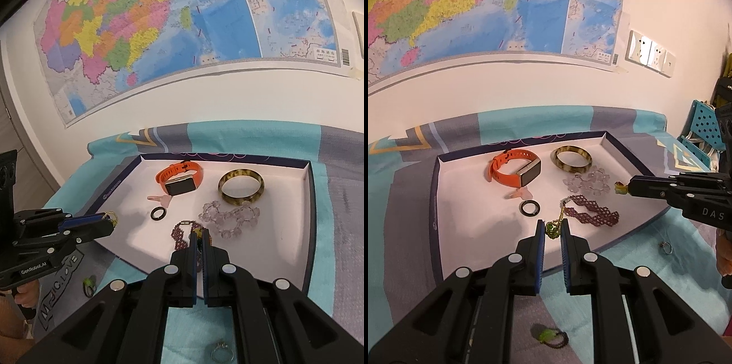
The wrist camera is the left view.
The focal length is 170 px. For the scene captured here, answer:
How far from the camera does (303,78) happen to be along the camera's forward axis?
181 millimetres

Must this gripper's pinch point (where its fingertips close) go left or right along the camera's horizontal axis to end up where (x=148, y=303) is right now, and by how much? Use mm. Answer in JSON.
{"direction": "left", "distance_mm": 27}

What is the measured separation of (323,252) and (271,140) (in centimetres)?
20.4

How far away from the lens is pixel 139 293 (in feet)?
0.217

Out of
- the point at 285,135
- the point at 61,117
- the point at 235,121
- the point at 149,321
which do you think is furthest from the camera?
the point at 61,117

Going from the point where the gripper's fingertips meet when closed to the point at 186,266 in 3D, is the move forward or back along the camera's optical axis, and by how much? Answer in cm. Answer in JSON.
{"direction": "back", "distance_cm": 4.5}

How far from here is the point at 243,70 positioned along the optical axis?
22.7 centimetres

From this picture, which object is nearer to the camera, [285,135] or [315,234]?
[315,234]

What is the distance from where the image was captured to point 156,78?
1.015 ft

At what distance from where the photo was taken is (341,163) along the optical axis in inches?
7.64

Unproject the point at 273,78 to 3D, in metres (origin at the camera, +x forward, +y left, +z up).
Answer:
(0.210, -0.140, 0.171)

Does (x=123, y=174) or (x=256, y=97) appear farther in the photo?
(x=123, y=174)

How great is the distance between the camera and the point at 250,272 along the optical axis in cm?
13.4

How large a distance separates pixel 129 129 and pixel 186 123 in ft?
0.597

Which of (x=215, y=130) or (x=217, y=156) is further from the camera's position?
(x=215, y=130)

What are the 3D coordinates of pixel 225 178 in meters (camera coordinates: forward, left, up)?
(0.234, -0.060, 0.005)

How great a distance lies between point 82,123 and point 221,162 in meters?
0.554

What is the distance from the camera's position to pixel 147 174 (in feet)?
1.044

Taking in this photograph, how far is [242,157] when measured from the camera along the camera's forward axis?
0.742 feet

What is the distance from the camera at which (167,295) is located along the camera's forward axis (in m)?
0.063

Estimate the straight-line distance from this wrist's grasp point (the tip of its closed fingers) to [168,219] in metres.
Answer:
0.097

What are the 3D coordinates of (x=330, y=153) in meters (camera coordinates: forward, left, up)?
(0.208, -0.249, 0.055)

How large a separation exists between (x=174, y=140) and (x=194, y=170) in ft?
0.393

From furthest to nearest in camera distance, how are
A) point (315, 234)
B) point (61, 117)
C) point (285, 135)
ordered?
point (61, 117), point (285, 135), point (315, 234)

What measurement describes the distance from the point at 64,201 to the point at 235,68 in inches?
18.92

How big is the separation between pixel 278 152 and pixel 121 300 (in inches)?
11.87

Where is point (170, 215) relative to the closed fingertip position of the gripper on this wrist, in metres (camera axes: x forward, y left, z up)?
(0.096, 0.028, 0.001)
